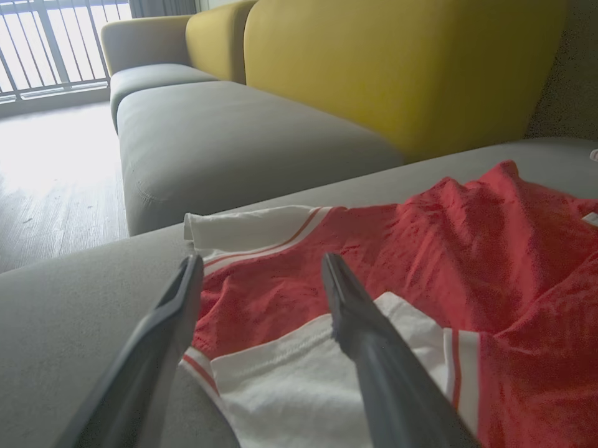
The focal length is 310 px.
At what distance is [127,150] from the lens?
2.212ft

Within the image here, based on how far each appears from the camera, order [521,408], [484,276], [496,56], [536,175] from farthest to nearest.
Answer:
[496,56], [536,175], [484,276], [521,408]

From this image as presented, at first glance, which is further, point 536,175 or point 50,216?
point 50,216

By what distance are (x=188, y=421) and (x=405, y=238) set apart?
0.215 metres

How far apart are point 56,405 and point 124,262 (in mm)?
139

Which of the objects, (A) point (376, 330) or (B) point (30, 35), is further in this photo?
(B) point (30, 35)

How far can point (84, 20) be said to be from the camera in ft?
8.527

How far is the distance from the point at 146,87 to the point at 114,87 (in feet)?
1.184

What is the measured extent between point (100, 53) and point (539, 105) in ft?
11.772

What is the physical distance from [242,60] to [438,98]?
1.137 m

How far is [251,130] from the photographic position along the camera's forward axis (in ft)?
2.144

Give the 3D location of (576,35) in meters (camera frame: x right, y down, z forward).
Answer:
(0.570, -0.387, 0.648)

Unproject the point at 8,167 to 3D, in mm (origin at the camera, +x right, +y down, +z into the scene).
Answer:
(-1612, -316, 1460)

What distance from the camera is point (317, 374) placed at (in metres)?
0.177

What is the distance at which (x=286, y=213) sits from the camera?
31.1 cm

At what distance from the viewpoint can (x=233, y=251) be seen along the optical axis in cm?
29.0

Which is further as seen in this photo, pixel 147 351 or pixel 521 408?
pixel 521 408

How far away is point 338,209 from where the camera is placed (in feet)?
1.005

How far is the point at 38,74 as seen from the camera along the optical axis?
2.601 m

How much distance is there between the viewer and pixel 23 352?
0.658ft

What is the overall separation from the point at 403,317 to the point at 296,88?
0.993 m

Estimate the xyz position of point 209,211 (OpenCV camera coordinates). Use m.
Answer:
(-0.152, -0.022, 0.505)

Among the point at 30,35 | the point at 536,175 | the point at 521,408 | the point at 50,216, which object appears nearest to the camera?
the point at 521,408
